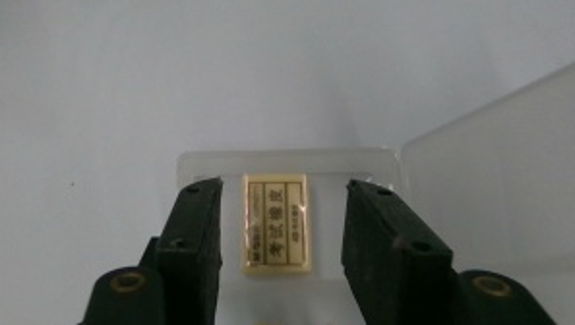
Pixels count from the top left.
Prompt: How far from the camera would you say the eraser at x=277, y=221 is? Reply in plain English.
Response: The depth is 5.3 in.

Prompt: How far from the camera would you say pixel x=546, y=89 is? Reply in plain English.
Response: The depth is 5.2 in.

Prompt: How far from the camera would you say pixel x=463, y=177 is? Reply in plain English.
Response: The depth is 5.9 in.

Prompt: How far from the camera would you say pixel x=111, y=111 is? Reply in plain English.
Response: The depth is 6.3 in.

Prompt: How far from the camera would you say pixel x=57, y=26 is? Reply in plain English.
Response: The depth is 6.7 in.

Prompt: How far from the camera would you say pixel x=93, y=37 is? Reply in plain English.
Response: The depth is 6.7 in.

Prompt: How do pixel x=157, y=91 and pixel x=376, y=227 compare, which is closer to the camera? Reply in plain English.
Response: Should be pixel x=376, y=227.

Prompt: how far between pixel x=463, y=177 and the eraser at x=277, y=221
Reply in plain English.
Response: That's roughly 2.6 in.

